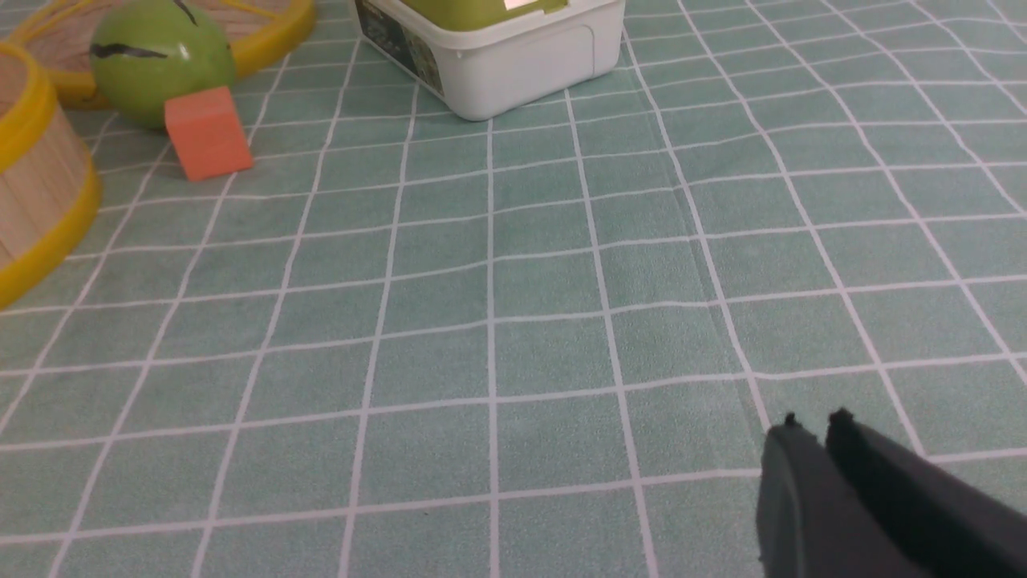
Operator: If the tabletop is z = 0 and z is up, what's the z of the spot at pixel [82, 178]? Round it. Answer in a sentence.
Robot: Its height is 2 centimeters.
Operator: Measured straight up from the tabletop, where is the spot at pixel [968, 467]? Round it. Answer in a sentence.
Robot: Its height is 0 centimeters.
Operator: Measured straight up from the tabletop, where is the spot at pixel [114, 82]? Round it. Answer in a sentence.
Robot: It's 4 centimeters up.
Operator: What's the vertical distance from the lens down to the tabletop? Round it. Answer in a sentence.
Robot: It's 20 centimeters up.
